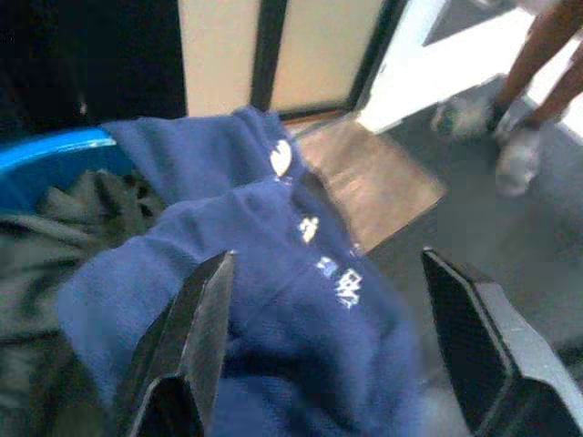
What's the camera's distance to pixel (516, 76)? Roughly is fine. Don't use digits.
One hundred centimetres
What's the camera's distance to pixel (545, 256)? Roughly is fine. Don't use digits.
Ninety-three centimetres
What's the camera's distance to pixel (158, 21)? Roughly is fine. Don't use digits.
Twenty-eight centimetres
